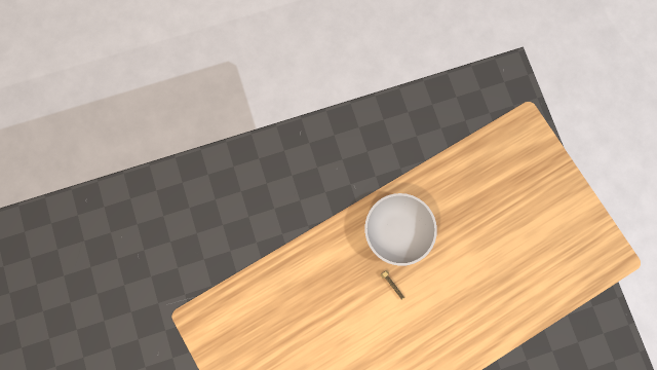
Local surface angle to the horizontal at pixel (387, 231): 0 deg
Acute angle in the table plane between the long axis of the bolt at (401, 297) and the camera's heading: 42 deg
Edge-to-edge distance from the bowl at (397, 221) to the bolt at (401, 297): 1.6 cm
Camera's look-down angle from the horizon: 81 deg
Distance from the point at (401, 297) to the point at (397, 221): 9.6 cm
